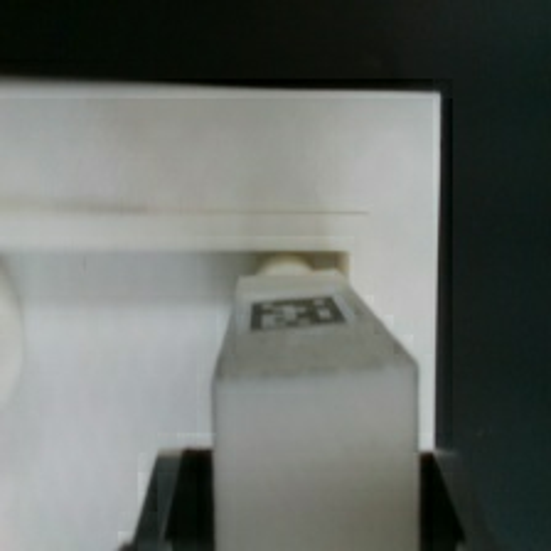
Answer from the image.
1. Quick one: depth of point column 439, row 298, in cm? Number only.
14.7
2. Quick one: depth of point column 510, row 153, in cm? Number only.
14.3
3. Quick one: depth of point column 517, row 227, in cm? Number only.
14.5
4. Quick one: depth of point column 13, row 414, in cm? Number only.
14.7
